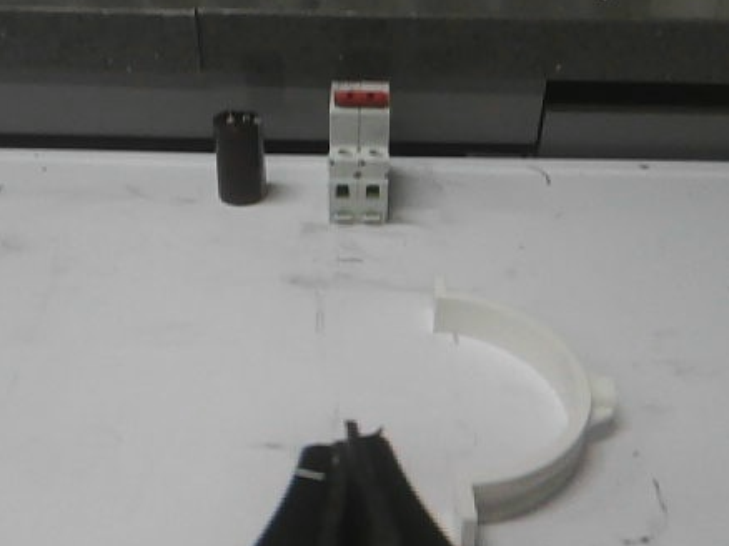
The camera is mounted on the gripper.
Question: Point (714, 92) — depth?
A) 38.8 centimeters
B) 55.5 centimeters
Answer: B) 55.5 centimeters

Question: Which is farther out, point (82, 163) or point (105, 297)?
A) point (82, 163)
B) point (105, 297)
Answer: A) point (82, 163)

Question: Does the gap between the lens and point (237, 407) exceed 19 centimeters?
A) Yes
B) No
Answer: A) Yes

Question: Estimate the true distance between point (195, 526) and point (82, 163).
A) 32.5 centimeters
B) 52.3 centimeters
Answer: A) 32.5 centimeters

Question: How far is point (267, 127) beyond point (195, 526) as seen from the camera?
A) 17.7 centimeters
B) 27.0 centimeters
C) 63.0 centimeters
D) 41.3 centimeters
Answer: B) 27.0 centimeters

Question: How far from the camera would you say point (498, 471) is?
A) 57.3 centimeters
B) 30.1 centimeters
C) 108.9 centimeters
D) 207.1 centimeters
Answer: B) 30.1 centimeters

